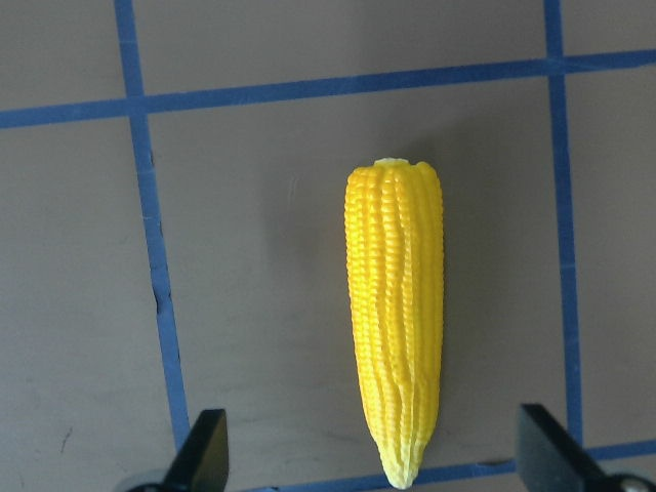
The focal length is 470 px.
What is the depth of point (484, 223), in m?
0.278
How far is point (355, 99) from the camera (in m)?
0.267
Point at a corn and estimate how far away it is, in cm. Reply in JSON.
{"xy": [393, 209], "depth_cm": 23.1}
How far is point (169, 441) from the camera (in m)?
0.284
